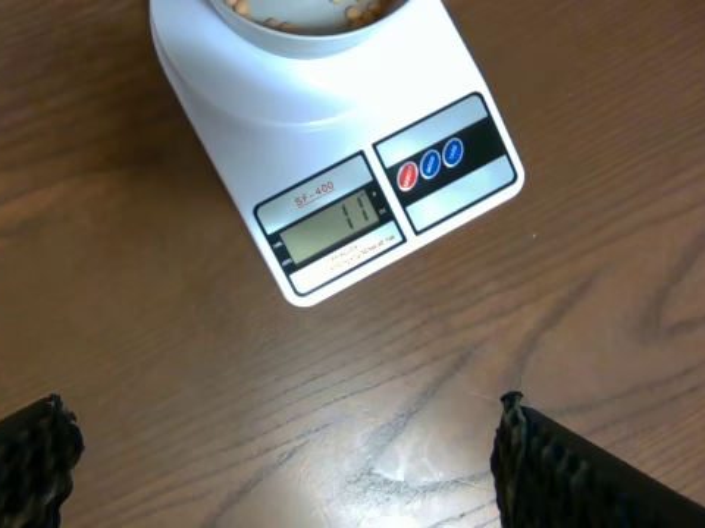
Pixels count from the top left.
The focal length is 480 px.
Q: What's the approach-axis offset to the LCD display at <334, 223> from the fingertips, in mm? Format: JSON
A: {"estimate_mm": 170}
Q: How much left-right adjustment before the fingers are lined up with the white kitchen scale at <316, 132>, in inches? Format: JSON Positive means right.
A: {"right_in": 0.5}
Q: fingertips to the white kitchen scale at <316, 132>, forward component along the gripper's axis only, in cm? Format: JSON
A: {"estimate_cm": 18.7}
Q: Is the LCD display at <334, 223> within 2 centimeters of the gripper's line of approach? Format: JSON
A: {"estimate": false}
